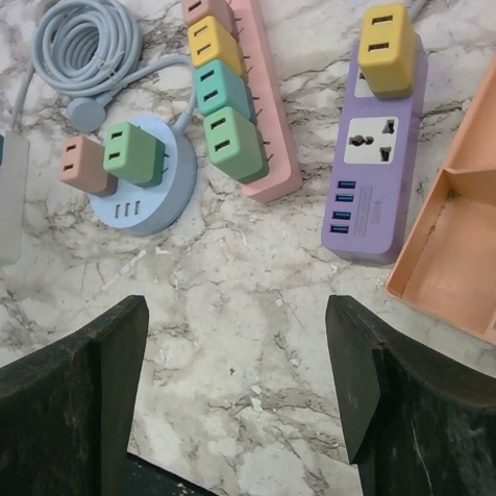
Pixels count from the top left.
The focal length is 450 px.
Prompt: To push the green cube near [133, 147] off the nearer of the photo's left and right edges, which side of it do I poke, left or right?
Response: right

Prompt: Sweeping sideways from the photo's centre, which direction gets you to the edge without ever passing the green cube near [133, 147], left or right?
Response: right

